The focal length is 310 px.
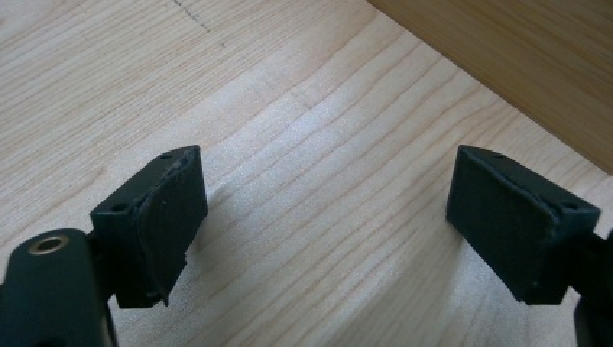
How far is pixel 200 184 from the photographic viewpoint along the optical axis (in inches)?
3.60

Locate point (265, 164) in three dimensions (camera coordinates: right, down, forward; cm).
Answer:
(-1.3, -0.3, 10.6)

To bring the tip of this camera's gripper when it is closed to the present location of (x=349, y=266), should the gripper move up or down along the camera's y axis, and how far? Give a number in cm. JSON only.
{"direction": "down", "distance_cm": 2.1}

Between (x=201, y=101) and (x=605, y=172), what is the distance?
14.4 centimetres

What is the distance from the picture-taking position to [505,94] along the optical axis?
0.383 ft

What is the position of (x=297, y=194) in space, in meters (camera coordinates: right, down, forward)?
(-0.003, 0.007, 0.102)

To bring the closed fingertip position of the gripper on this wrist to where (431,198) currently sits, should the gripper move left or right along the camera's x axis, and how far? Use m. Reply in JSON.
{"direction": "right", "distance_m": 0.031}

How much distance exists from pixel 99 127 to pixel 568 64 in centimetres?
15.6

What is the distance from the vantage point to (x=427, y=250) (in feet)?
0.312

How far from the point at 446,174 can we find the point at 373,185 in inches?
1.00

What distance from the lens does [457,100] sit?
4.66 inches

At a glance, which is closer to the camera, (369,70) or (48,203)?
(48,203)

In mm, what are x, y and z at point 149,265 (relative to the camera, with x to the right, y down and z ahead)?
(-33, 19, 65)

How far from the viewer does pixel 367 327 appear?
8.6cm

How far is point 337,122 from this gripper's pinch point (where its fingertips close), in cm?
2.5

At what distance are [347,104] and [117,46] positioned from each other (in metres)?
0.096

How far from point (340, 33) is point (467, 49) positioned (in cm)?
5.0

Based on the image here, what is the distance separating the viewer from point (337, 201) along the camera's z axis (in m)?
0.101

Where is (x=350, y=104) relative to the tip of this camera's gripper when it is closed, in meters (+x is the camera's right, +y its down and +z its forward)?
(0.006, -0.032, 0.004)

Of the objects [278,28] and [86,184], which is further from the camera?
[278,28]

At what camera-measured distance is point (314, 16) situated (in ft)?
0.446

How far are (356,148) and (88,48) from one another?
4.53 inches

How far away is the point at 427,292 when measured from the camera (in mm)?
90

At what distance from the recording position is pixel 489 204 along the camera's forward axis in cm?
7.6

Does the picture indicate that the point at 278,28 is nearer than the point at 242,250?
No
